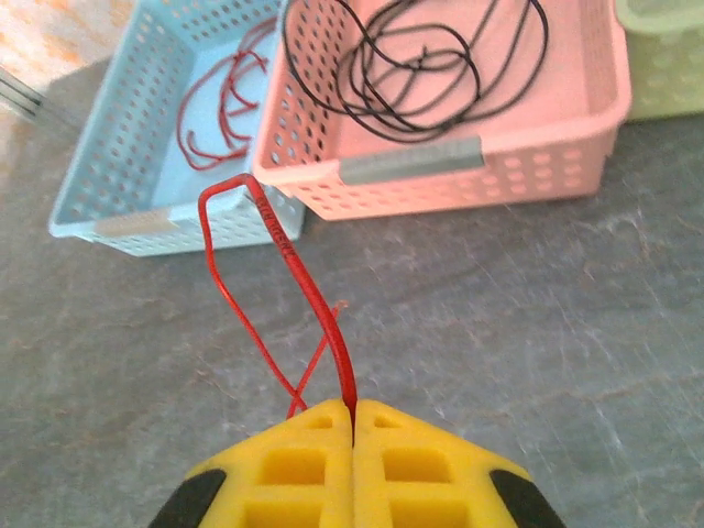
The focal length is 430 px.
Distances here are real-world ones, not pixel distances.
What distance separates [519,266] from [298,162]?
170 millimetres

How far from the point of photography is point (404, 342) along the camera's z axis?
27.8 centimetres

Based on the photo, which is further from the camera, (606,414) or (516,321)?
(516,321)

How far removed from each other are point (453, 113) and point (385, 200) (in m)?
0.096

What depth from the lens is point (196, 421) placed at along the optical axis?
0.323 meters

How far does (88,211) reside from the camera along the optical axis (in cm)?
38.3

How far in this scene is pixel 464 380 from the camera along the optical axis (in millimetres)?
254

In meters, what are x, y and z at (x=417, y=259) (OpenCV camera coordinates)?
(0.042, -0.001, 0.296)

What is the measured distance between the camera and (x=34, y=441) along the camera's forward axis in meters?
0.390

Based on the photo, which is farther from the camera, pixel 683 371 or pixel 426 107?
pixel 426 107

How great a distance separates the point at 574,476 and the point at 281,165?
0.251m

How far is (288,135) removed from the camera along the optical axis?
30.7 centimetres

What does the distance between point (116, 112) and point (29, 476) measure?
342 millimetres

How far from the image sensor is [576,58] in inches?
11.71

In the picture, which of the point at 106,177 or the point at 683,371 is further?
the point at 106,177

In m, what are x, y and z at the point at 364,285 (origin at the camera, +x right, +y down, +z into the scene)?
(0.006, 0.018, 0.306)

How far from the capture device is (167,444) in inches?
12.86

